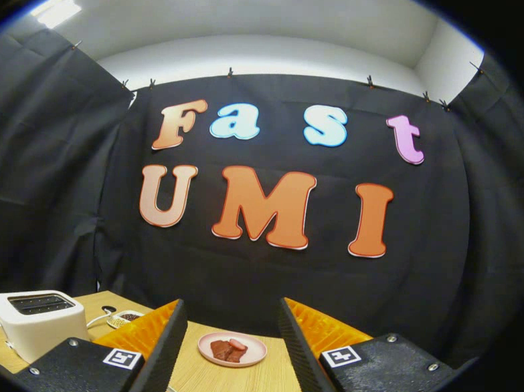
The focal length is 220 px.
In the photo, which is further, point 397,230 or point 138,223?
point 138,223

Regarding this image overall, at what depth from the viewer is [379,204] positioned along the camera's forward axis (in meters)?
0.765

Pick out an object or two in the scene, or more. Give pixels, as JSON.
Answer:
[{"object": "toaster", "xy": [39, 321]}, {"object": "draped recording booth", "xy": [21, 164]}, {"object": "wooden table", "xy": [227, 384]}, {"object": "small dish", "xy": [120, 321]}]

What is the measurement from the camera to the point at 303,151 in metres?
0.877

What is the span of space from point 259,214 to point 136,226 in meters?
0.603

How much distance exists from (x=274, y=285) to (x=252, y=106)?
93.1 cm

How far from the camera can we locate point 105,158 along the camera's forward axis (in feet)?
3.302

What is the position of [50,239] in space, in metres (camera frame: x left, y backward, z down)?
(0.994, -0.661, 0.215)

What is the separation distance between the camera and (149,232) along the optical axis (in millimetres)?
894

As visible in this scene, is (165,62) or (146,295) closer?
(146,295)

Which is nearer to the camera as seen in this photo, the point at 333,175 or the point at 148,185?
the point at 333,175

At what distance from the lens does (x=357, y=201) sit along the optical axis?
780mm

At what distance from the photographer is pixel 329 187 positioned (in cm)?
81.3

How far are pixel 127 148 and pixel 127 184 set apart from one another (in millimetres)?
262

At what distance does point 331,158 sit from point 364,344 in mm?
856

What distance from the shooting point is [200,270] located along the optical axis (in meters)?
0.793

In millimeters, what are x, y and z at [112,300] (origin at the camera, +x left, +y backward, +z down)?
(559, -601, 456)

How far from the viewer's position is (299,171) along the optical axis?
853mm
